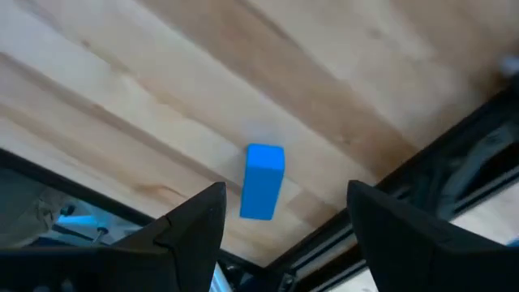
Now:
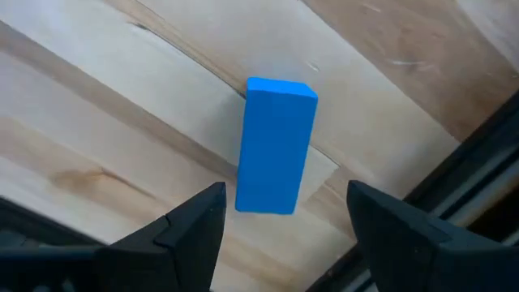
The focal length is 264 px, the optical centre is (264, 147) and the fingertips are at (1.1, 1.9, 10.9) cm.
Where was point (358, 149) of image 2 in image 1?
[314, 181]
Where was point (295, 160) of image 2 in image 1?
[273, 191]
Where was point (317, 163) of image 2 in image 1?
[289, 188]
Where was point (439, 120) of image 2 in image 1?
[366, 167]
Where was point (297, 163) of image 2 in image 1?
[274, 193]
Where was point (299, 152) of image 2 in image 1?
[275, 187]
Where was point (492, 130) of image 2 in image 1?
[396, 177]
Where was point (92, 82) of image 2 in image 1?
[160, 143]
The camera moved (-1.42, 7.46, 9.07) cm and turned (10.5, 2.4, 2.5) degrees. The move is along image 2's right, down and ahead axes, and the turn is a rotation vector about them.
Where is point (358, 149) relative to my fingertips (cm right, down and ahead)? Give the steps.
In image 1: (314, 181)
Lens distortion: small
Corrected for the turn = (314, 181) rotated by (-10.5, -2.4, -2.5) degrees = (307, 229)
Shift in y = 229 − 149 = 80 px
Pixels from centre = 229 − 147 = 82 px
Depth = (focal length × move down − pixels from centre × move ahead) / shift = (264 × 7.46 − 82 × 9.07) / 80 = (1969.44 − 743.74) / 80 = 1225.7 / 80 = 15.3 cm
Right of the camera = (x − centre x) × depth / focal length = (358 − 264) × 15.3 / 264 = 5.4 cm
Down from the camera = (y − centre y) × depth / focal length = (149 − 147) × 15.3 / 264 = 0.1 cm
From the fingertips = (right, down, depth) − fingertips = (5.4, 0.1, 15.3) − (1.1, 1.9, 10.9) = (4.3, -1.8, 4.4) cm
If I closed now, would that point be between the fingertips? no
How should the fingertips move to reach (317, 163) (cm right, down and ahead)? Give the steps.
In image 1: (289, 188)
Lens distortion: small
Corrected for the turn = (289, 188) rotated by (-10.5, -2.4, -2.5) degrees = (282, 238)
Shift in y = 238 − 163 = 75 px
Pixels from centre = 238 − 147 = 91 px
Depth = (focal length × move down − pixels from centre × move ahead) / shift = (264 × 7.46 − 91 × 9.07) / 75 = (1969.44 − 825.37) / 75 = 1144.07 / 75 = 15.3 cm
Right of the camera = (x − centre x) × depth / focal length = (317 − 264) × 15.3 / 264 = 3.1 cm
Down from the camera = (y − centre y) × depth / focal length = (163 − 147) × 15.3 / 264 = 0.9 cm
From the fingertips = (right, down, depth) − fingertips = (3.1, 0.9, 15.3) − (1.1, 1.9, 10.9) = (2.0, -1.0, 4.4) cm
If I closed now, would that point be between the fingertips? no
